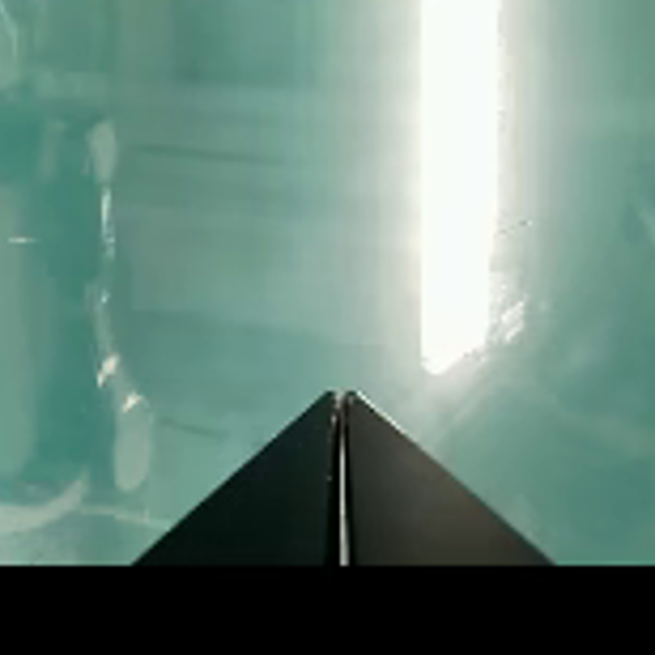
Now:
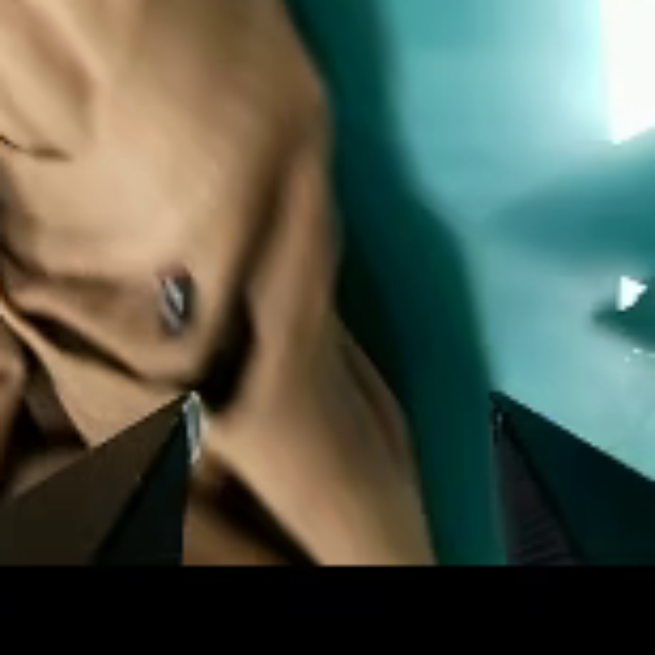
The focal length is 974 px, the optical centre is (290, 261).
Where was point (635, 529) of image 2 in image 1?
on the gripper
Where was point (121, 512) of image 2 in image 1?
on the gripper
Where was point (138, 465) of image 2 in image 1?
on the gripper
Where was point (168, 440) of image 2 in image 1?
on the gripper
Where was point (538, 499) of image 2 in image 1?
on the gripper
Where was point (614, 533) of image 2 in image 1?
on the gripper
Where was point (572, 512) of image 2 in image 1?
on the gripper
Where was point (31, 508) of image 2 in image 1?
on the gripper
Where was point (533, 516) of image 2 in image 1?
on the gripper
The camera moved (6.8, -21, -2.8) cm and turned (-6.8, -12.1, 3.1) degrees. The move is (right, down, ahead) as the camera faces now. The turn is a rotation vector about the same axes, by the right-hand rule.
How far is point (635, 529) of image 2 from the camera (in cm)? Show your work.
In image 1: it moves with the camera, so can't triangulate
Depth by eye ≈ 13.5 cm
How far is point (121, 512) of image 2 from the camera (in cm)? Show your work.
In image 1: it moves with the camera, so can't triangulate
Depth by eye ≈ 15.0 cm
